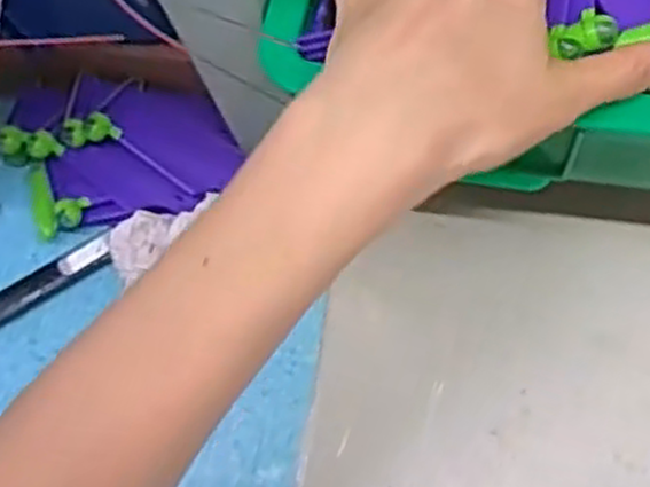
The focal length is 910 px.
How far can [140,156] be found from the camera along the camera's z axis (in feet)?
1.587

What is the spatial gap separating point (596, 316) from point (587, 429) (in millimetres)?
56

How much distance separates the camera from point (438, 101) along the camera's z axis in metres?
0.271

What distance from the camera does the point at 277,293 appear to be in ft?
0.865

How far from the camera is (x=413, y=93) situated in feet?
0.887

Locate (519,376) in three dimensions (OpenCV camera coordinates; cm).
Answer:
(9.6, 6.4, 43.1)

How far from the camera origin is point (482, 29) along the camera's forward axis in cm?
28.5

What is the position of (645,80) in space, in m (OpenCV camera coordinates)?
(0.116, -0.059, 0.314)

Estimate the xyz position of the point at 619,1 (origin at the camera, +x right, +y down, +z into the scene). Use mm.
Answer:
(117, -95, 346)

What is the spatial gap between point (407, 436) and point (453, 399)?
0.028m

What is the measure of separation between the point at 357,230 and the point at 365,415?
0.626ft

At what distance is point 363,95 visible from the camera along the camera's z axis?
27.1cm

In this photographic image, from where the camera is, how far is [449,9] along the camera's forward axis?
0.288m

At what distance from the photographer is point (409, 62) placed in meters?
0.275

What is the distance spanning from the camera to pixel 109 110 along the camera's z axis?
0.479m
